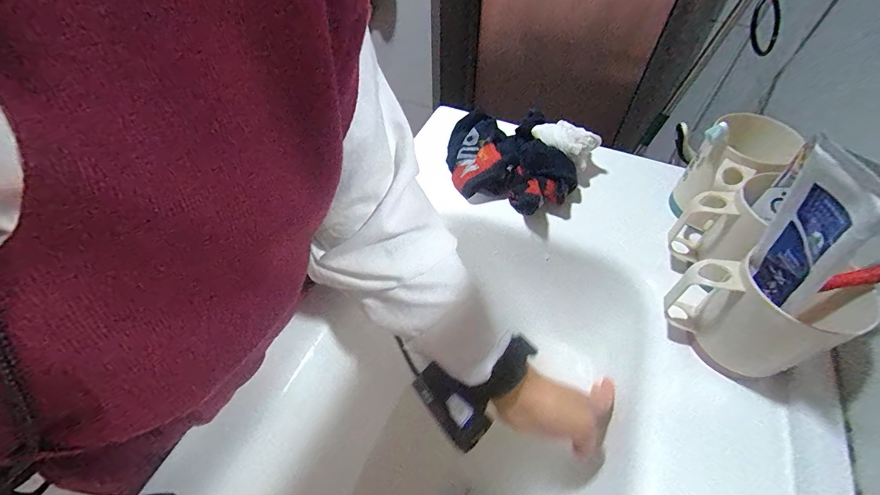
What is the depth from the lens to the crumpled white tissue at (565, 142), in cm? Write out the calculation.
Edges: (533, 127), (586, 166)
Actual span parallel to the image plane ≈ 8.0 cm
Span in the image = √((586 − 533)² + (166 − 127)²) = 66 px
Focal length ≈ 370 px
Distance = focal length × actual span ÷ span in the image = 370 × 8.0 ÷ 66 = 44.8 cm
